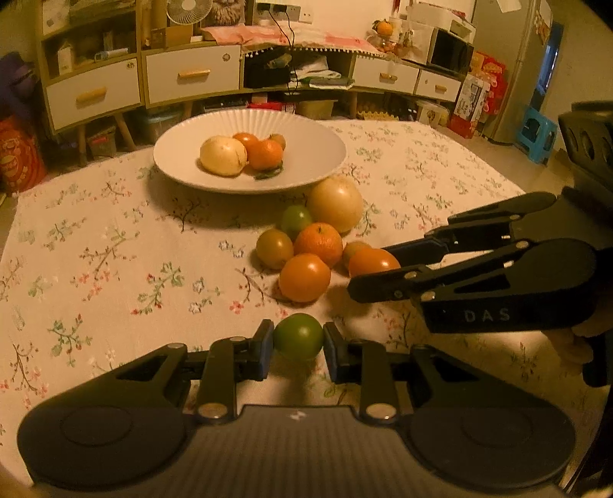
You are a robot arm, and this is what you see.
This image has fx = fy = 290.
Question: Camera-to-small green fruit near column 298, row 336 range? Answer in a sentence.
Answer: Measured from the camera, the small green fruit near column 298, row 336 is 0.145 m away.

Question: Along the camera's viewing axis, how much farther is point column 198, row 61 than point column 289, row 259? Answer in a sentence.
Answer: Along the viewing axis, point column 198, row 61 lies beyond point column 289, row 259 by 0.591 m.

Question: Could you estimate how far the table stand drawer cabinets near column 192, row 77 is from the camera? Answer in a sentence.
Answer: The camera is separated from the table stand drawer cabinets near column 192, row 77 by 0.839 m.

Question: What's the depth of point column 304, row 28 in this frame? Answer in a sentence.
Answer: The distance from the camera to point column 304, row 28 comes out to 0.942 m.

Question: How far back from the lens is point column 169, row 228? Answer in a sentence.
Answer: Looking through the camera, point column 169, row 228 is about 0.233 m away.

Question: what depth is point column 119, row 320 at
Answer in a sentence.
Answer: Point column 119, row 320 has a depth from the camera of 0.168 m.

